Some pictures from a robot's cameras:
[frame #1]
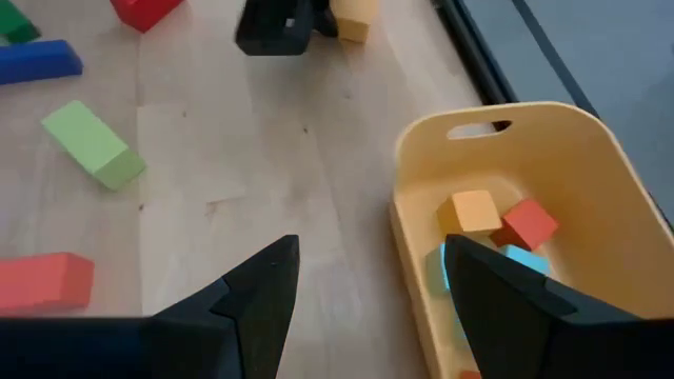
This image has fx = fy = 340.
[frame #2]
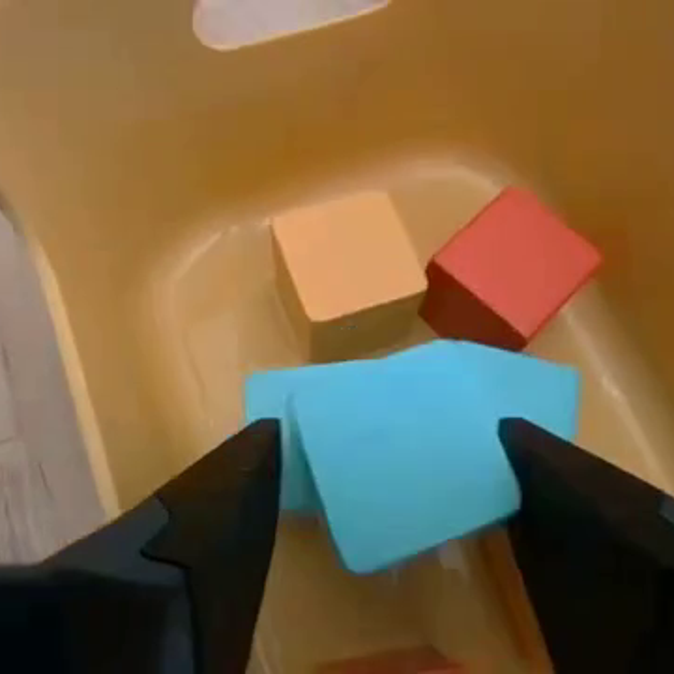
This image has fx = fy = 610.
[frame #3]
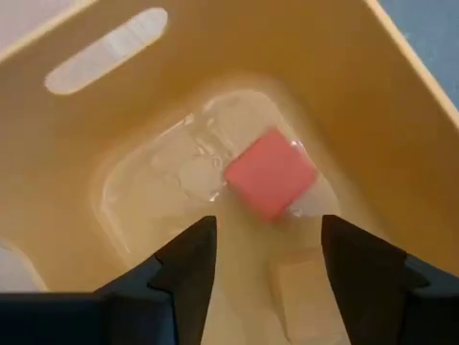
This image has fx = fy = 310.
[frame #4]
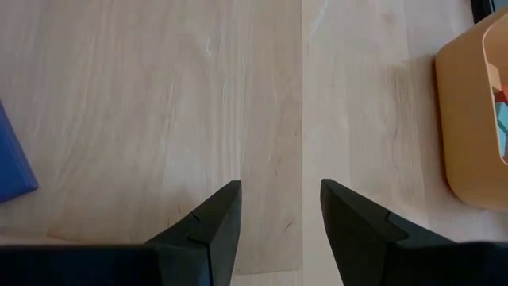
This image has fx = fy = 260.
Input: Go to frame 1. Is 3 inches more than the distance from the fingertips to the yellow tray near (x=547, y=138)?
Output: nope
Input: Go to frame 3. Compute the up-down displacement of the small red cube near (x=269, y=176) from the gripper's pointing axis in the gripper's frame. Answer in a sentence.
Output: That's 0.4 inches up, gripper frame.
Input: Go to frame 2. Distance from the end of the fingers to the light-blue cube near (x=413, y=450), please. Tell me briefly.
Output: Approximately 0.4 inches.
